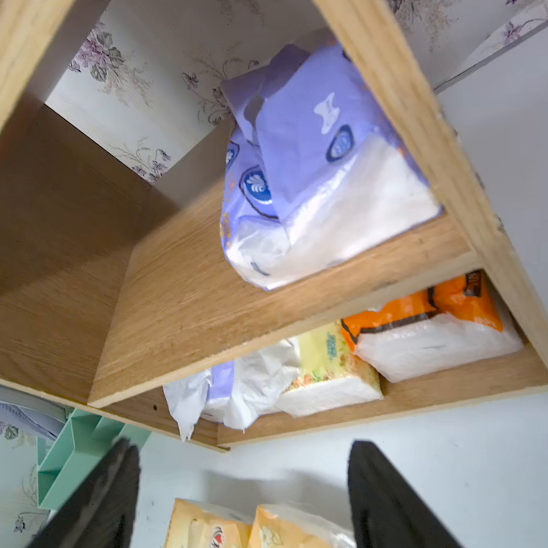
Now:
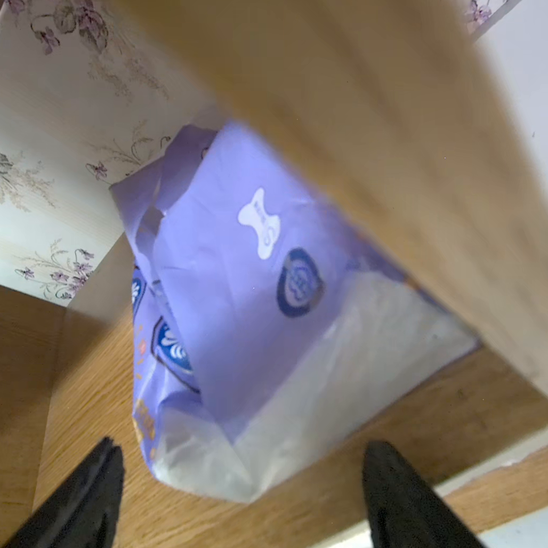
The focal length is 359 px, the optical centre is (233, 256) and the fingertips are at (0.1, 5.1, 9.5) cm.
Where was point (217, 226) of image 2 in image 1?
[299, 111]
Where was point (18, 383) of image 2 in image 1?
[115, 227]
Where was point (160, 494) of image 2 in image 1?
[215, 298]
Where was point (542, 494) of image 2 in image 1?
[485, 389]
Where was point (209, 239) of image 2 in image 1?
[292, 118]
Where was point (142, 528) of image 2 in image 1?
[199, 315]
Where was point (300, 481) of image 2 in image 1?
[312, 285]
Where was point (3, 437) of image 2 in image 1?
[101, 259]
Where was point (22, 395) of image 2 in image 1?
[116, 236]
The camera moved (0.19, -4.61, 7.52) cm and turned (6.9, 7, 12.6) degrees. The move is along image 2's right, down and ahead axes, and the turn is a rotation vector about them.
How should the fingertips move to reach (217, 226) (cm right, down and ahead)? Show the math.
Match in image 1: (299, 111)
Lens distortion: small, but non-square pixels can throw off triangulation
Estimated depth ≈ 11.8 cm
Right of the camera = (x - centre x) · depth / focal length = (217 - 233) · 11.8 / 359 = -0.5 cm
Down from the camera = (y - centre y) · depth / focal length = (226 - 256) · 11.8 / 359 = -1.0 cm
Offset = (right, down, depth) - fingertips = (-0.5, -1.0, 11.8) - (0.1, 5.1, 9.5) = (-0.6, -6.1, 2.3) cm
Would closing now pinch that exact spot? no
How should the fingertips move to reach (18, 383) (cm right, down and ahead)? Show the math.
Match in image 1: (115, 227)
Lens distortion: small, but non-square pixels can throw off triangulation
Estimated depth ≈ 29.2 cm
Right of the camera ≈ -17.5 cm
Down from the camera ≈ 9.6 cm
Offset = (right, down, depth) - fingertips = (-17.5, 9.6, 29.2) - (0.1, 5.1, 9.5) = (-17.6, 4.5, 19.7) cm
Would closing now pinch that exact spot? no
